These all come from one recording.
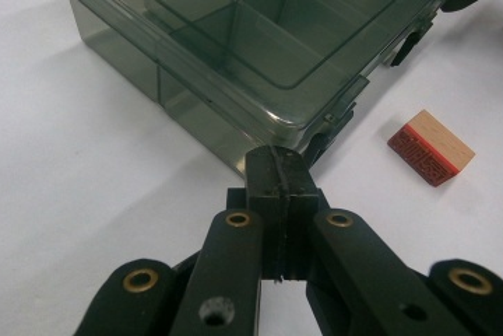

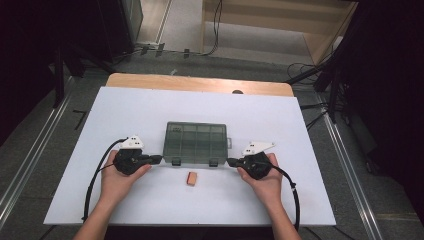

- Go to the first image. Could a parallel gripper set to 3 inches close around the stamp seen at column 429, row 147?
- yes
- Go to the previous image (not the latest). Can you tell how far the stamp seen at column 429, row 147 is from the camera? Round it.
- 6 inches
